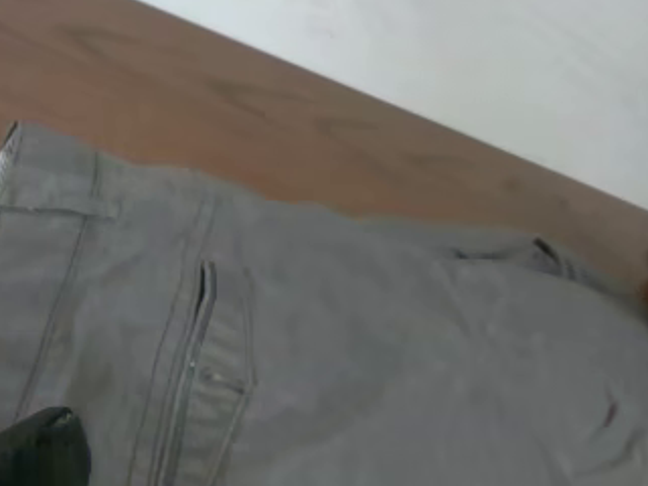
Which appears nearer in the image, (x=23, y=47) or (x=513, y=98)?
(x=23, y=47)

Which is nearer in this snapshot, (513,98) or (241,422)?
(241,422)

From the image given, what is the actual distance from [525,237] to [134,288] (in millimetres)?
378

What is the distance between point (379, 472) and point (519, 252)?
301 mm

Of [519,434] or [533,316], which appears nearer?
[519,434]

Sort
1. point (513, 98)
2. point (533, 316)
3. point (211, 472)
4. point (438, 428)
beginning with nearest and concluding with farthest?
point (211, 472) → point (438, 428) → point (533, 316) → point (513, 98)

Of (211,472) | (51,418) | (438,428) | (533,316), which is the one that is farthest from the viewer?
(533,316)

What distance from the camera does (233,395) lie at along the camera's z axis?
0.309m

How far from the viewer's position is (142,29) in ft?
1.729

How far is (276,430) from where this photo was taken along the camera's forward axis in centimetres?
30.8

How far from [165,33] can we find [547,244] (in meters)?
0.383

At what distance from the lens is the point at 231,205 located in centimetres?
41.7

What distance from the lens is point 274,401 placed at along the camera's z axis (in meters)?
0.318

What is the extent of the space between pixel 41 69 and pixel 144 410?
0.245 metres

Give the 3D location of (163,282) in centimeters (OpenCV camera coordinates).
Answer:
(-7.9, 1.9, 34.1)

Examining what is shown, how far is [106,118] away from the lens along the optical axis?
0.419 meters

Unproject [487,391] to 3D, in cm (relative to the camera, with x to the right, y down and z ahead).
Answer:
(10.1, 9.1, 40.0)

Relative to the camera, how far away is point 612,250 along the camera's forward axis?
71.6cm

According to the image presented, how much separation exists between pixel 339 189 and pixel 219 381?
0.227m

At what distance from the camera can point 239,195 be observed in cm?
42.8

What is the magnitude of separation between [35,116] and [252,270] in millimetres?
150

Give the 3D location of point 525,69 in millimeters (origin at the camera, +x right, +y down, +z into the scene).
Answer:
(219, -188, 687)

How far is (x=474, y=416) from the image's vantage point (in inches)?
14.95
